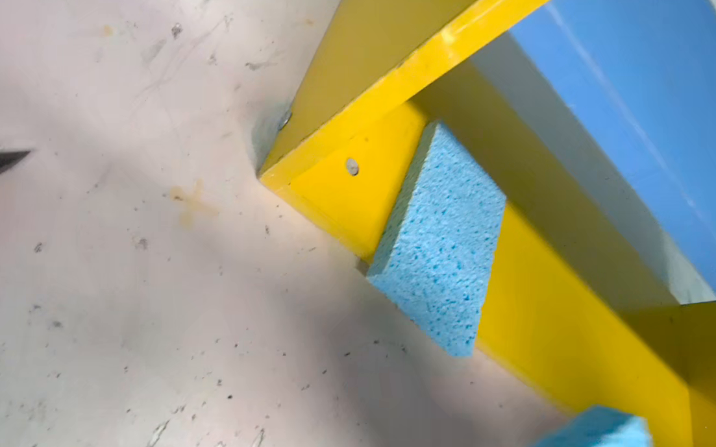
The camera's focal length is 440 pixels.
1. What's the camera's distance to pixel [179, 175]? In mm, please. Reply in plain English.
The depth of pixel [179, 175] is 195 mm.
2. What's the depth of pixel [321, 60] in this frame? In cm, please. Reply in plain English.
Looking through the camera, pixel [321, 60] is about 25.1 cm away.
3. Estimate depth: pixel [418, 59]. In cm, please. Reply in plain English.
The camera sees pixel [418, 59] at a depth of 14.9 cm.
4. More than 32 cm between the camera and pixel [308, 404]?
no
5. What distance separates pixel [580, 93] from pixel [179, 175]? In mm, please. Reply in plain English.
In the real scene, pixel [580, 93] and pixel [179, 175] are separated by 159 mm, point to point.
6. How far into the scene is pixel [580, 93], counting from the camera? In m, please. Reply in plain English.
From where the picture was taken, pixel [580, 93] is about 0.142 m away.
